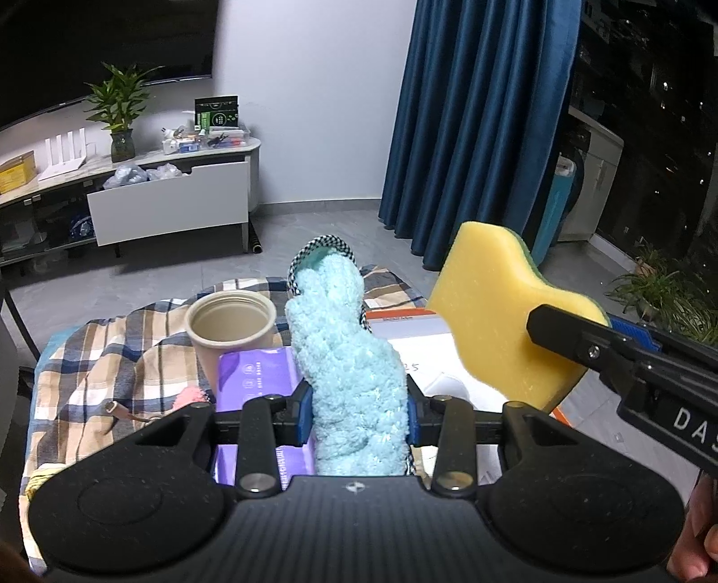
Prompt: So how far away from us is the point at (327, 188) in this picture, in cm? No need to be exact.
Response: Roughly 176 centimeters from the viewpoint.

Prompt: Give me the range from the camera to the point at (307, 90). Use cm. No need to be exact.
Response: About 136 centimeters.

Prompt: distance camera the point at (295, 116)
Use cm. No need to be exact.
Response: That's 142 centimeters.

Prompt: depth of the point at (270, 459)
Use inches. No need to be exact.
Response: That's 3 inches.

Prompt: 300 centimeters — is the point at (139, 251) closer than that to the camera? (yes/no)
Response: Yes

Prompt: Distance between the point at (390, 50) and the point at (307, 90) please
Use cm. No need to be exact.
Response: I get 49 centimeters.

